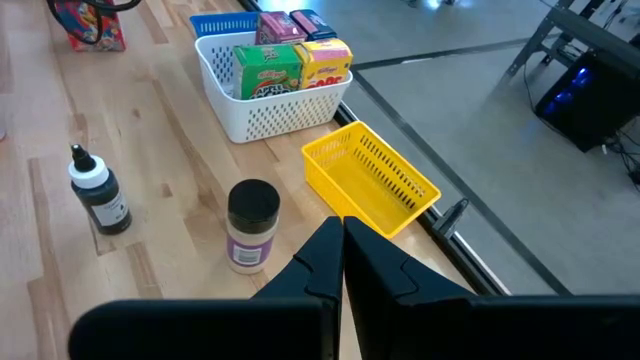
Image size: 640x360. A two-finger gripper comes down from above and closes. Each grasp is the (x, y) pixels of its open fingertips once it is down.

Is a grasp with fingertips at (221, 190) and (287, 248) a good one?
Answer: Yes

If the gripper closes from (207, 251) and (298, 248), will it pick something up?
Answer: No

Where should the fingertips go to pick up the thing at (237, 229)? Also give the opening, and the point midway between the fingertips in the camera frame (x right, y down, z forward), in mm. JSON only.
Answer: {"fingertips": [[216, 216], [287, 222]], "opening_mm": 65, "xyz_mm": [-59, 35, 299]}

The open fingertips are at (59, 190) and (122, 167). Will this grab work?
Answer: Yes

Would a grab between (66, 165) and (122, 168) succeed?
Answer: Yes

